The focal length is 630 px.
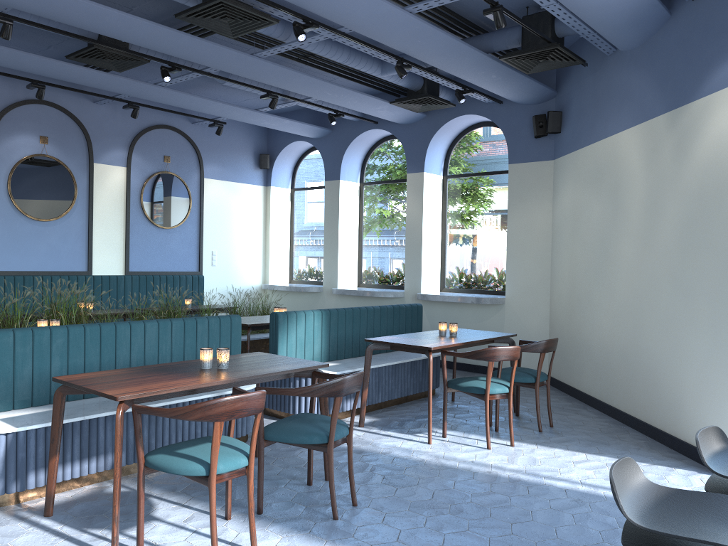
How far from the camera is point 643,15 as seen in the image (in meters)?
4.97

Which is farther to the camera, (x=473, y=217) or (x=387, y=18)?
(x=473, y=217)

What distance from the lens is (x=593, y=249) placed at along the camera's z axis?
643cm

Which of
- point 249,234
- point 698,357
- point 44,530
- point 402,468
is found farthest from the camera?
point 249,234

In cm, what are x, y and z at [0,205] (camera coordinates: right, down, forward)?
(-444, -82, 770)

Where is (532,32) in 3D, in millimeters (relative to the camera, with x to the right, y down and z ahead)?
(1478, -2107, 5519)

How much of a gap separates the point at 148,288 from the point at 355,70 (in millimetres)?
4303

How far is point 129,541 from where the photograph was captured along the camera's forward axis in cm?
313

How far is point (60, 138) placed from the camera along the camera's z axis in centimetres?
824

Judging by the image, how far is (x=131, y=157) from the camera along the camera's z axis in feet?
29.4

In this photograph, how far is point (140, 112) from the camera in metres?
9.08

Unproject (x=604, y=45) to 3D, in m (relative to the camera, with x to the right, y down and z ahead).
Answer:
(2.25, -2.13, 5.89)

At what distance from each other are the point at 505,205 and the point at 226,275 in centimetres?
463

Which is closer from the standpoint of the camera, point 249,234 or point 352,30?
point 352,30

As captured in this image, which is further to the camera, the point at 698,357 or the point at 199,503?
the point at 698,357

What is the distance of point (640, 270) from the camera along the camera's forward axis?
18.1 ft

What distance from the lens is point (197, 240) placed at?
9875 mm

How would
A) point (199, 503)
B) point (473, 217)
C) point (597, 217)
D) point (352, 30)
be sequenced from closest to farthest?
1. point (199, 503)
2. point (352, 30)
3. point (597, 217)
4. point (473, 217)

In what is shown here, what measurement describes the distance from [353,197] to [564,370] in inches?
176

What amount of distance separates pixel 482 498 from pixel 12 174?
22.8 feet

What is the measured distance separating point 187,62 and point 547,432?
216 inches

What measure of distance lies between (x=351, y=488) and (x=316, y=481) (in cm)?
46

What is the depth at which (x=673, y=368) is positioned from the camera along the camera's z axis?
16.3ft
